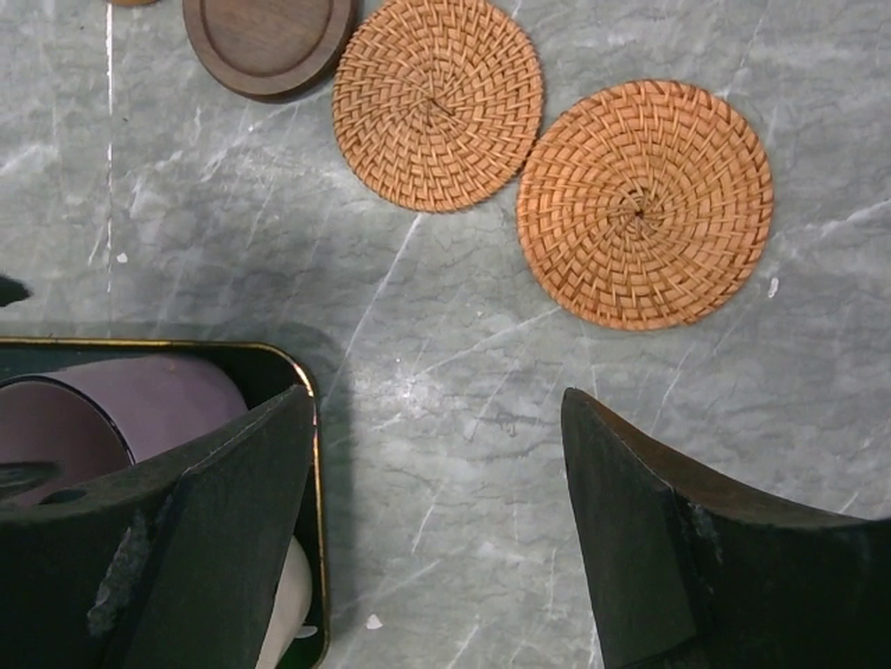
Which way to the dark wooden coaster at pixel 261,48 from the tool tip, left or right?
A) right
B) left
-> B
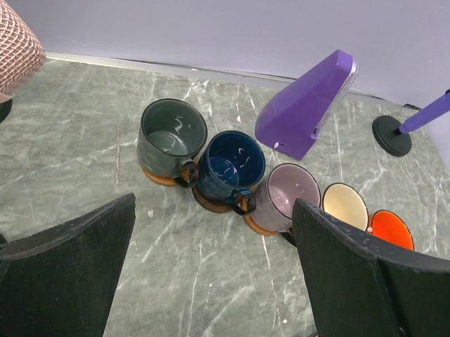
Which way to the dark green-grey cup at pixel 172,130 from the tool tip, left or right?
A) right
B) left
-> B
